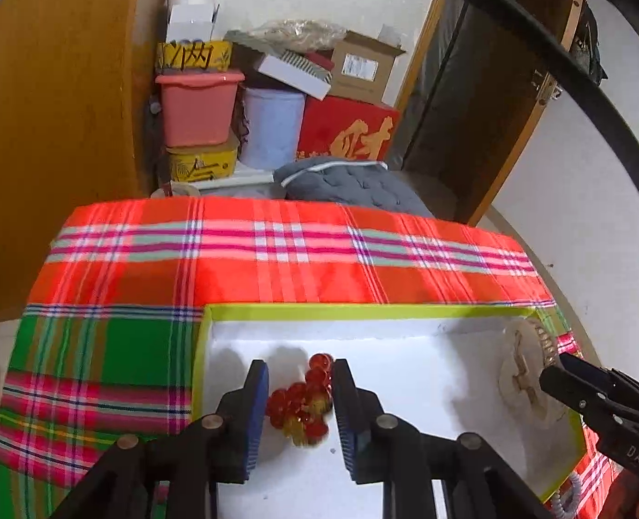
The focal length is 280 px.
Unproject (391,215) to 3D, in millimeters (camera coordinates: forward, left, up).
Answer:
(297, -77, 48)

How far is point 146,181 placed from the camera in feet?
1.750

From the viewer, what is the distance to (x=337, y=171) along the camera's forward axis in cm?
80.1

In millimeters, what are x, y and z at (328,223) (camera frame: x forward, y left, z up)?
(258, -9, 33)

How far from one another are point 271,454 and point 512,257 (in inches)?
14.90

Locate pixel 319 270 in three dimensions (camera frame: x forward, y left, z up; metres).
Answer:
(0.216, 0.000, -0.008)

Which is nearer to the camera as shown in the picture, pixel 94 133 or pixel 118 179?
pixel 94 133

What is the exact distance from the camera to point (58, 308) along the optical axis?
0.429 ft

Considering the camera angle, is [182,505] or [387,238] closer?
[182,505]

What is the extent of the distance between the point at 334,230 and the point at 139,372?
0.629ft

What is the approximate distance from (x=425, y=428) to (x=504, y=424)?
0.262ft

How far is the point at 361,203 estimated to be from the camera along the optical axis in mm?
709

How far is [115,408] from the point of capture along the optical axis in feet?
0.349

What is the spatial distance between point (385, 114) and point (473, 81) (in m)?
1.052

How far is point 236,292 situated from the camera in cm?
18.3

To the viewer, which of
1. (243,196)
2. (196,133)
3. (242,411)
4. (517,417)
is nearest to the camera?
(242,411)

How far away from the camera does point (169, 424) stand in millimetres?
112

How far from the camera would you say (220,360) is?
142 mm

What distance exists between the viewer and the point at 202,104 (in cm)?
58.7

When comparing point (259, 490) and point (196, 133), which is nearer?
point (259, 490)

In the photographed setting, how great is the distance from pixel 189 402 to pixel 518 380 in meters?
0.233

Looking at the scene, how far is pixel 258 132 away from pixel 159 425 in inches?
32.00

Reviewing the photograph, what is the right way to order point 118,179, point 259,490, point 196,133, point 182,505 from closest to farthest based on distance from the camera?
point 182,505 < point 259,490 < point 118,179 < point 196,133
